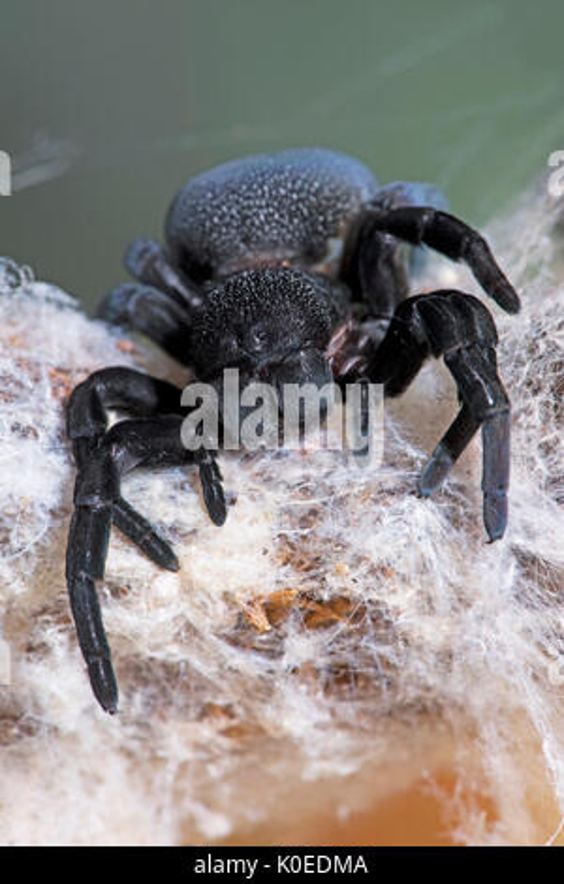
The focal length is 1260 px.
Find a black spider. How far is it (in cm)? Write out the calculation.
Location: (277, 324)
Edges: (68, 544), (452, 217)
Size in the image = √((452 − 68)² + (544 − 217)²) = 504 px
Actual size ≈ 1.7 cm
Distance from the camera = focal length × actual size / size in the image = 1260 × 1.7 / 504 = 4.2 cm
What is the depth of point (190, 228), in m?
0.05
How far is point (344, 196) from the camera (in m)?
0.05
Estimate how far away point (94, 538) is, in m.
0.04
